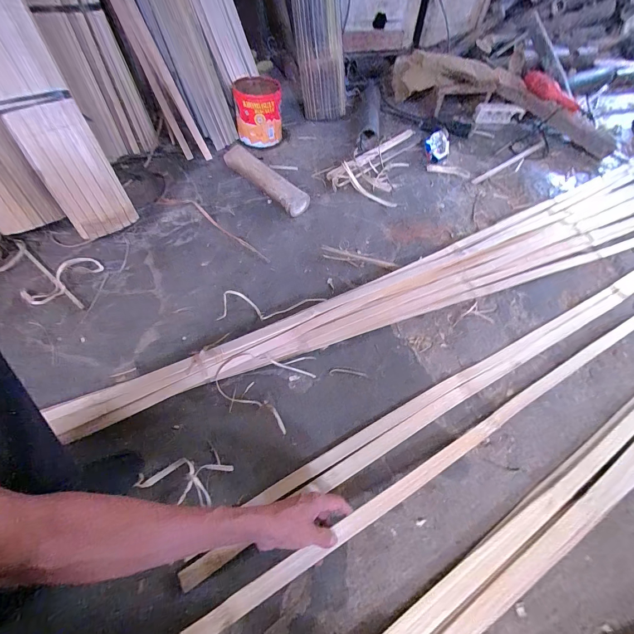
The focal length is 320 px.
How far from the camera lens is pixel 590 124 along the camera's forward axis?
1.200m

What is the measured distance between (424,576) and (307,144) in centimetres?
121.7

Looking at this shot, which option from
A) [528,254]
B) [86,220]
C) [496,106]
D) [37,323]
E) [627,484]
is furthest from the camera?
[496,106]

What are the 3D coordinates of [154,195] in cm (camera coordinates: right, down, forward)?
(-46.5, -34.9, 91.4)

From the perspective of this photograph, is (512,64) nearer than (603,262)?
No

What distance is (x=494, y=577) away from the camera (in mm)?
462

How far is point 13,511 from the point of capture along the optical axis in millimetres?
274

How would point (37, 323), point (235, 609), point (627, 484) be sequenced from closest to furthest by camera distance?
point (235, 609)
point (627, 484)
point (37, 323)

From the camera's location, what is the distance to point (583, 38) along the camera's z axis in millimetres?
1845

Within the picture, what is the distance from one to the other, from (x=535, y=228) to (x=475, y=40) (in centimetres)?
124.6

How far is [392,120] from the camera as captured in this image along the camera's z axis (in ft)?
3.822

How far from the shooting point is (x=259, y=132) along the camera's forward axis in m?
1.093

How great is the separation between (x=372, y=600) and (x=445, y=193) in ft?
3.353

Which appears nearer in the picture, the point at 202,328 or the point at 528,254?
the point at 202,328

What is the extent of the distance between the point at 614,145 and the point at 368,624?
163.4 centimetres

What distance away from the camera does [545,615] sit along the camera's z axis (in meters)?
0.449

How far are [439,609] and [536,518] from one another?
0.210 meters

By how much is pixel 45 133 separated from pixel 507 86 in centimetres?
147.7

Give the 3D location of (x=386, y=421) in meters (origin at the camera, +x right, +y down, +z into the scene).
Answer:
(0.127, 0.192, 0.586)

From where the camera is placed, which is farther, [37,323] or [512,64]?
[512,64]

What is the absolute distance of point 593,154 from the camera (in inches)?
46.28

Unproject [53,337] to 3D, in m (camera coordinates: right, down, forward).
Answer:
(-0.532, 0.041, 0.645)

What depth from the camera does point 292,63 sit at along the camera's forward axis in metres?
1.151
